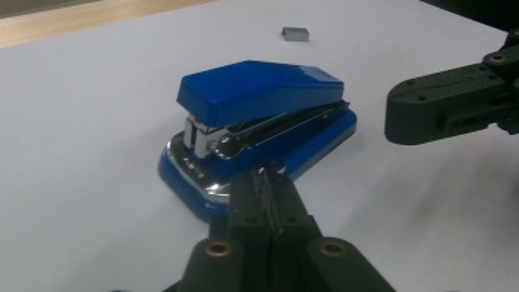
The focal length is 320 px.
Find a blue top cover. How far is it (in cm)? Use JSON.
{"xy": [238, 92], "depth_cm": 13.4}
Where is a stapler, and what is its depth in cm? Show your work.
Position in the image: (280, 131)
Endpoints: (159, 168), (334, 78)
Apparent size = √((334 − 159)² + (168 − 78)²) = 197 px
True size ≈ 11.2 cm
Depth = focal length × true size ÷ apparent size = 320 × 11.2 ÷ 197 = 18.2 cm
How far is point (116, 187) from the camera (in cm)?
16.6
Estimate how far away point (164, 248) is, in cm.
14.6
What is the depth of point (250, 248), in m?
0.062
